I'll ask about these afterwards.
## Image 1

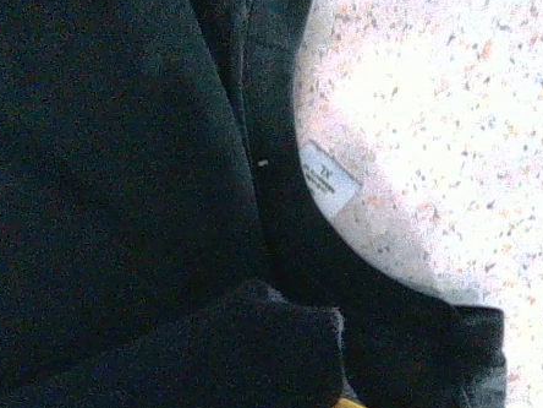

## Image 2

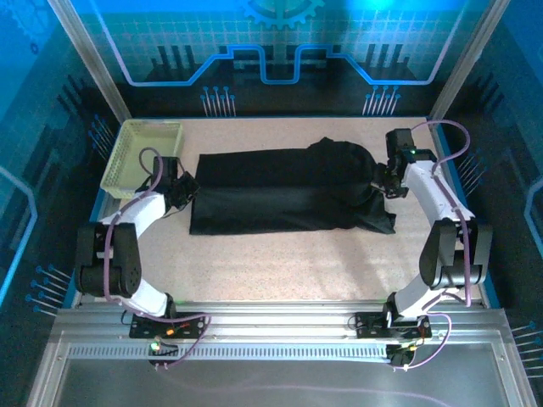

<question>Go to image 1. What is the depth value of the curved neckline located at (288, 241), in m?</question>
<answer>~0.207 metres.</answer>
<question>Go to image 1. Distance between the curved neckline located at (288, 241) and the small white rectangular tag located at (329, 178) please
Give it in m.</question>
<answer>~0.032 metres.</answer>
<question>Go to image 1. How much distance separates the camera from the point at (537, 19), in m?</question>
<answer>~0.191 metres.</answer>
